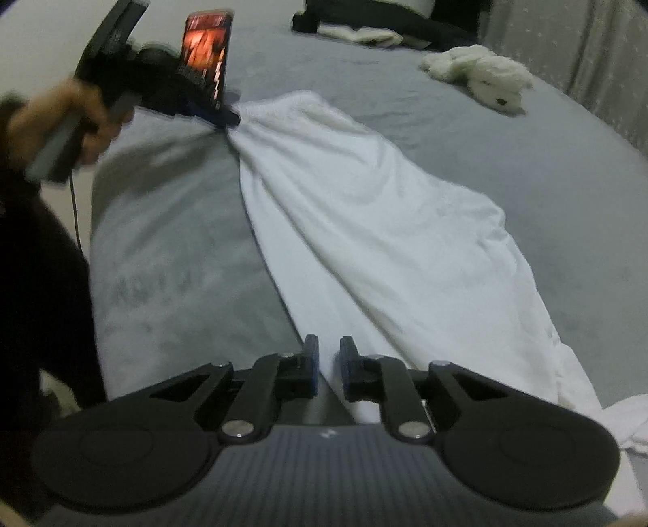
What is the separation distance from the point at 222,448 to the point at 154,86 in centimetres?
27.0

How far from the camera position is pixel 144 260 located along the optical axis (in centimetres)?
20.4

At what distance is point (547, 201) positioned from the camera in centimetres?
28.9

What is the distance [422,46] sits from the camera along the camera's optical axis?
2.609 ft

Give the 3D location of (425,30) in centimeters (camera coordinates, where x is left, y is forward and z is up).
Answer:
(-32.8, 73.1, 79.3)

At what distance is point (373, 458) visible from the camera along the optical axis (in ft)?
0.15

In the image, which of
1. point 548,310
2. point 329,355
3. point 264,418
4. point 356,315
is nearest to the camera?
point 264,418

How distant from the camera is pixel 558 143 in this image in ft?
1.40

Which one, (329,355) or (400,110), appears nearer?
(329,355)

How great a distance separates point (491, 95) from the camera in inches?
18.15

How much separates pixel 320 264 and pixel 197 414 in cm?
15.3

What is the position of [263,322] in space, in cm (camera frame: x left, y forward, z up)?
(3.9, 18.1, -3.2)

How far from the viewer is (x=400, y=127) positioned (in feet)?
1.16

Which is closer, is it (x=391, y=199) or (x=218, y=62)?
(x=391, y=199)

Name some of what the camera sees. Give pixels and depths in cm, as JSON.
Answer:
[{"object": "lit phone", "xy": [207, 53], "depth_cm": 31.9}, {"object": "white garment", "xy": [365, 211], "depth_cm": 23.8}, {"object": "white plush toy", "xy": [482, 77], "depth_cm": 45.2}]

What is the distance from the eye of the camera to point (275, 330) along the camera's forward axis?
0.18m

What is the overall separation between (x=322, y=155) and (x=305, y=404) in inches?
8.86

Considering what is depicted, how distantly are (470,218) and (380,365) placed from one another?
0.19 m
